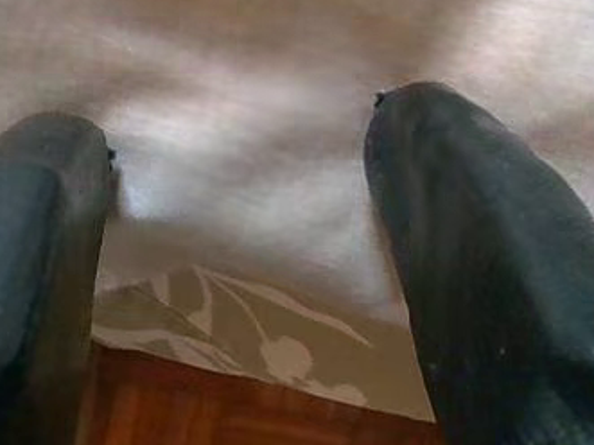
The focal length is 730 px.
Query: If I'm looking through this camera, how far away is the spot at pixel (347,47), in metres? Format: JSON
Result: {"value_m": 0.097}
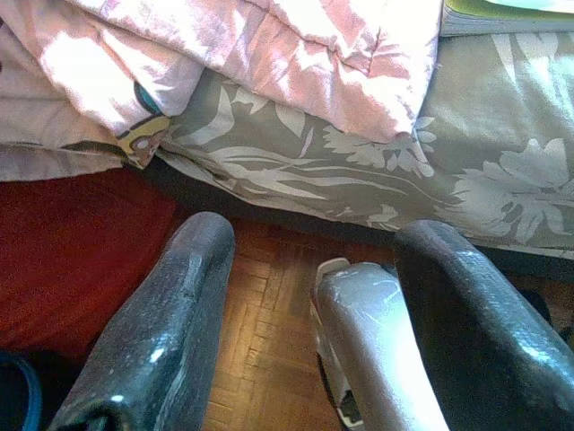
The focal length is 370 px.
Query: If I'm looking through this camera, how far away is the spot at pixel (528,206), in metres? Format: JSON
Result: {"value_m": 0.316}
